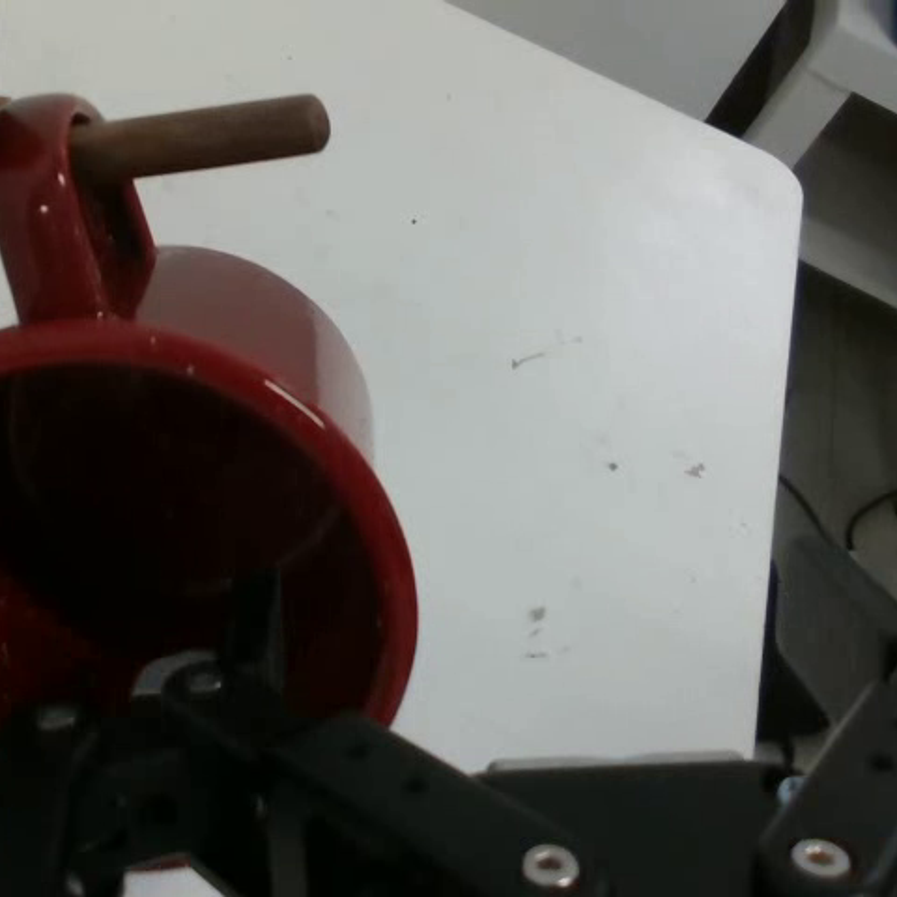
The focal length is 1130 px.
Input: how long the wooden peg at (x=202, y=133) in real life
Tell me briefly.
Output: Somewhere around 4 cm.
